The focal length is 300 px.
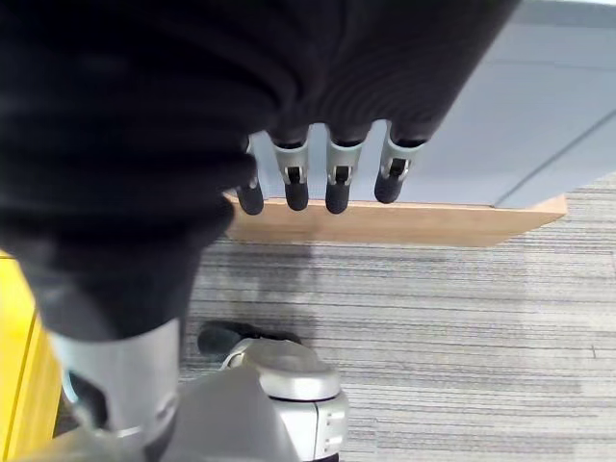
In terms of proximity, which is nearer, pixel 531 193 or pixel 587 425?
pixel 531 193

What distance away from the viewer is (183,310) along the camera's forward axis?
7.4 cm

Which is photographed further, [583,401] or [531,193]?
[583,401]

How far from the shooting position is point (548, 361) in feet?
1.753

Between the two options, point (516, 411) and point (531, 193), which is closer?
point (531, 193)

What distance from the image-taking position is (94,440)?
89mm

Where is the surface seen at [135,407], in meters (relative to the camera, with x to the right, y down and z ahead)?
(-0.043, 0.044, 0.083)

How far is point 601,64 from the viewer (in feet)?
0.501

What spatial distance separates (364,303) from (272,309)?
16.5 centimetres

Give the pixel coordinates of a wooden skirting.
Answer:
[405, 222]

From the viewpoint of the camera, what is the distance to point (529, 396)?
0.527 metres

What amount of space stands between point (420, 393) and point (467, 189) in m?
0.373

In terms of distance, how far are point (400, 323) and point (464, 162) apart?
0.345m

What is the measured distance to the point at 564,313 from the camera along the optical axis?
545mm

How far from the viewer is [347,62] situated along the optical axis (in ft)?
0.226

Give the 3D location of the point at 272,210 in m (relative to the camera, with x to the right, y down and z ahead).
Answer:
(-0.030, -0.053, 0.448)

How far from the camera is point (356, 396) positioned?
52.5 centimetres

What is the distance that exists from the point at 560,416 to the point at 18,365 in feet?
2.677
